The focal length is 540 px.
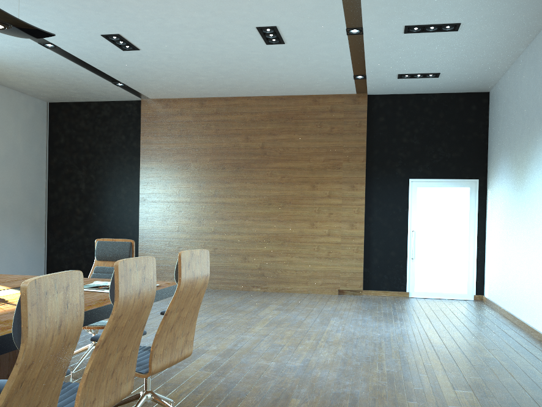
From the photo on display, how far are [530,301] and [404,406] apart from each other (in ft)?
12.1

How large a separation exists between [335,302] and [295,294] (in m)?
1.06

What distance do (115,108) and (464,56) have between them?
6.75 metres

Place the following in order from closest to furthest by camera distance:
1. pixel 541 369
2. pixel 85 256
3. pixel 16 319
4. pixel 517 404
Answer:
pixel 16 319
pixel 517 404
pixel 541 369
pixel 85 256

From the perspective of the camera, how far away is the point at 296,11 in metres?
6.29

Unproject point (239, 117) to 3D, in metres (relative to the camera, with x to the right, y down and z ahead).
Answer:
(-0.60, -1.65, 10.48)

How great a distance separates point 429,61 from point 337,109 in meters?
2.37

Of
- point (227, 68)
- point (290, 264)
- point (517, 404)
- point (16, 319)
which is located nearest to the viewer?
point (16, 319)

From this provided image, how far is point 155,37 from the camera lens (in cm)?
727

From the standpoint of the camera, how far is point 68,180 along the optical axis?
11236 mm

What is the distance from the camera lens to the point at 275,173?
33.8 ft

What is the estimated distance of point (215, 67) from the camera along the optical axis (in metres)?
8.59

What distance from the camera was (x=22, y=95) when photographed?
1061 centimetres

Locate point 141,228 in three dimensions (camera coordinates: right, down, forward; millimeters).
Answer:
(-2575, 502, 10779)

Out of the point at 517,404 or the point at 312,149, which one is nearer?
the point at 517,404

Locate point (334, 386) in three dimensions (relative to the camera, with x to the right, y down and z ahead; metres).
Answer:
(0.51, 1.47, 4.27)

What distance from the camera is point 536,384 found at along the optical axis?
446cm

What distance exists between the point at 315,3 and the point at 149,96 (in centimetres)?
540

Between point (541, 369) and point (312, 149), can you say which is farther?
point (312, 149)

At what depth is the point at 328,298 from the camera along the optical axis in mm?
9489

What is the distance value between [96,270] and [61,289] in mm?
3449

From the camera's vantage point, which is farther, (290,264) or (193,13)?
(290,264)

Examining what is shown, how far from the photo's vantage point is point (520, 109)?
7565 mm
